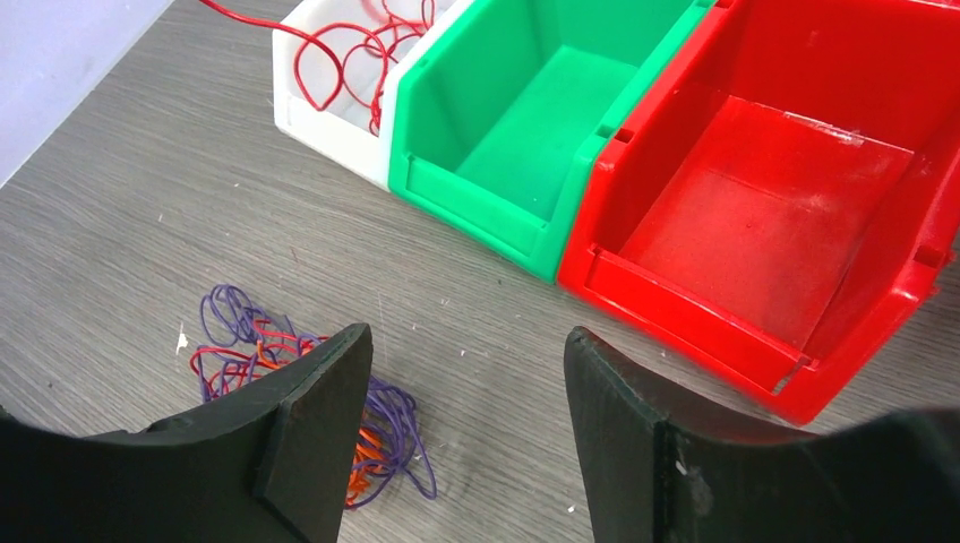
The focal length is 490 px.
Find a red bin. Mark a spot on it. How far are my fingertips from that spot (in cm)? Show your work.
Where the fingertips would meet: pixel (464, 337), depth ~ 14.9 cm
Red bin: pixel (764, 229), depth ~ 25.5 cm
Ahead = object depth - fingertip depth = 25.5 - 14.9 = 10.6 cm
Right of the fingertips ~ 15.5 cm
Down from the fingertips ~ -4.4 cm
Distance = sqrt(ahead**2 + right**2 + down**2) = sqrt(10.6**2 + 15.5**2 + (-4.4)**2) = 19.3 cm
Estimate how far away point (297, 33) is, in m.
0.319
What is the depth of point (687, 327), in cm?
20.9
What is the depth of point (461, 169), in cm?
32.4
